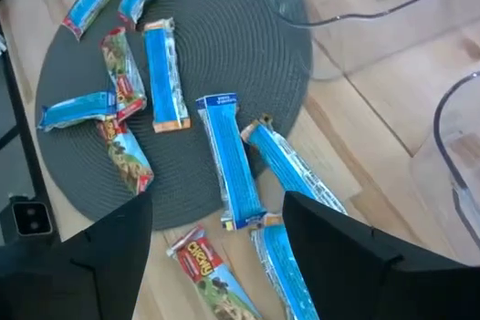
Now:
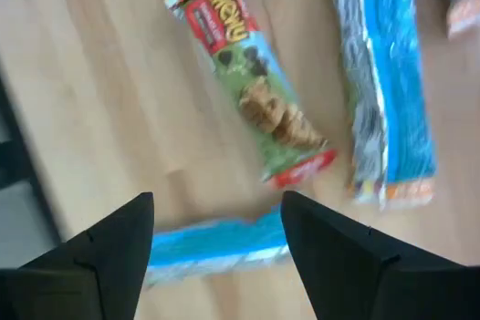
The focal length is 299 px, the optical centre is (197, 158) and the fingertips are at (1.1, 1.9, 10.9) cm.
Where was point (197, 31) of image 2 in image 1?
[185, 269]
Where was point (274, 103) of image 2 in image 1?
[235, 311]
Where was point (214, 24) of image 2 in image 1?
[194, 265]
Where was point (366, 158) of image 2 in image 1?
out of view
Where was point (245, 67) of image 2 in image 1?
[214, 290]
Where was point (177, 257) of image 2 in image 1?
out of view
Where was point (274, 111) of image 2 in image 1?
[236, 316]
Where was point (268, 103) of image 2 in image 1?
[231, 311]
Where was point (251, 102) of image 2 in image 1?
[221, 311]
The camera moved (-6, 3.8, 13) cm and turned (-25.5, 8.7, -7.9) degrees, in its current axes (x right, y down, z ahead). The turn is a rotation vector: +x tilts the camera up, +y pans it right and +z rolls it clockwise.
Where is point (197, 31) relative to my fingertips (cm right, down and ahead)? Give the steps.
Match in image 1: (185, 269)
Lens distortion: small
Corrected for the turn = (185, 269) rotated by (25.5, -8.7, 7.9) degrees = (135, 126)
Parallax in y = 126 - 31 = 95 px
Pixels from centre = 126 - 158 = -32 px
Depth = (focal length * move down - pixels from centre * move ahead) / parallax = (299 * 3.8 - (-32) * 13) / 95 = (1136.2 - (-416)) / 95 = 1552.2 / 95 = 16.3 cm
Right of the camera = (x - centre x) * depth / focal length = (197 - 197) * 16.3 / 299 = 0.0 cm
Down from the camera = (y - centre y) * depth / focal length = (31 - 158) * 16.3 / 299 = -6.9 cm
Offset = (right, down, depth) - fingertips = (0.0, -6.9, 16.3) - (1.1, 1.9, 10.9) = (-1.1, -8.8, 5.4) cm
Is that point where the fingertips would close? no
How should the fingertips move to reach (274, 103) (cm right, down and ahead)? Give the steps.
Match in image 1: (235, 311)
Lens distortion: small
Corrected for the turn = (235, 311) rotated by (25.5, -8.7, 7.9) degrees = (177, 167)
Parallax in x = 177 - 274 = -97 px
Pixels from centre = 177 - 197 = -20 px
Depth = (focal length * move right - pixels from centre * move ahead) / parallax = (299 * (-6) - (-20) * 13) / (-97) = (-1794 - (-260)) / (-97) = -1534 / (-97) = 15.8 cm
Right of the camera = (x - centre x) * depth / focal length = (274 - 197) * 15.8 / 299 = 4.1 cm
Down from the camera = (y - centre y) * depth / focal length = (103 - 158) * 15.8 / 299 = -2.9 cm
Offset = (right, down, depth) - fingertips = (4.1, -2.9, 15.8) - (1.1, 1.9, 10.9) = (3.0, -4.8, 4.9) cm
Is that point where the fingertips would close? no
